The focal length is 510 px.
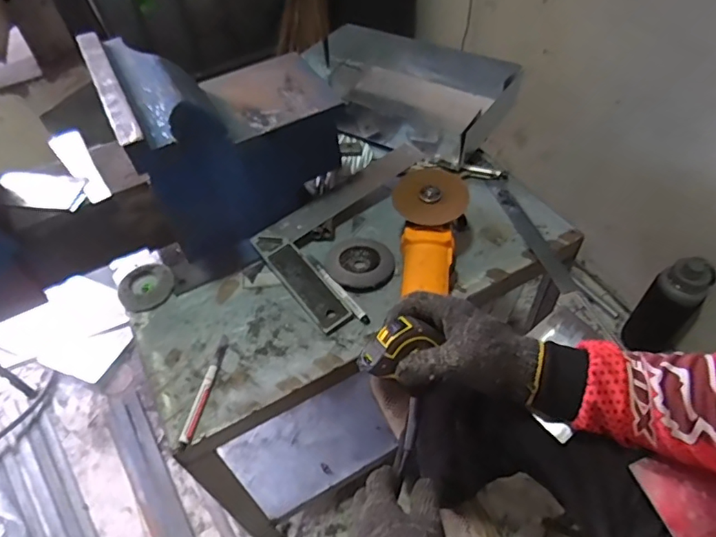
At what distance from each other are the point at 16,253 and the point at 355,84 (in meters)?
0.72

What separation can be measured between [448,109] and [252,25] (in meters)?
0.95

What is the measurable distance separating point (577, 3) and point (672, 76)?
28.3 cm

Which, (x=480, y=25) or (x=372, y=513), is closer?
(x=372, y=513)

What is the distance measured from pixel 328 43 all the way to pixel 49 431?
1.04 meters

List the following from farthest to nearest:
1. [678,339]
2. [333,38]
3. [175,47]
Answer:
[175,47]
[678,339]
[333,38]

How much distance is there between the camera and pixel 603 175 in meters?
1.24

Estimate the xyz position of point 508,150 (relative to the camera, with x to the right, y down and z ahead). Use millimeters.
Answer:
(422, -331, 1437)

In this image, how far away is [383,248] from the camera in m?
0.73

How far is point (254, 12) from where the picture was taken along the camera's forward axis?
5.350 feet

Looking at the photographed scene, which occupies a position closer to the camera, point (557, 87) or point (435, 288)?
point (435, 288)

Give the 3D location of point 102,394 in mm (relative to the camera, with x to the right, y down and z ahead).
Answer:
(-605, 297, 1213)

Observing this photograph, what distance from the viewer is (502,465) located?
2.064ft

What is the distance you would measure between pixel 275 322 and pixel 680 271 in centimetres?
81.2

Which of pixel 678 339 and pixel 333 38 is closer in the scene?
pixel 333 38

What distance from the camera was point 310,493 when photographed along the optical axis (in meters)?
0.92

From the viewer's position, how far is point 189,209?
26.23 inches

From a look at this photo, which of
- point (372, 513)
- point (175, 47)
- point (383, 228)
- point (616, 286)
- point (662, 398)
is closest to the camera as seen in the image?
point (662, 398)

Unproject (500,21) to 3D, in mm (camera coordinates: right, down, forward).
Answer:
(350, -606, 1258)

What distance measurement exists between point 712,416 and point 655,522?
0.12 meters

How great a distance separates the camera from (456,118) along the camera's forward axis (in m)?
1.02

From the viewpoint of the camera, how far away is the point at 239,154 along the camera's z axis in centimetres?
62.9

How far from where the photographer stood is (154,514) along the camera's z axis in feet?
3.41
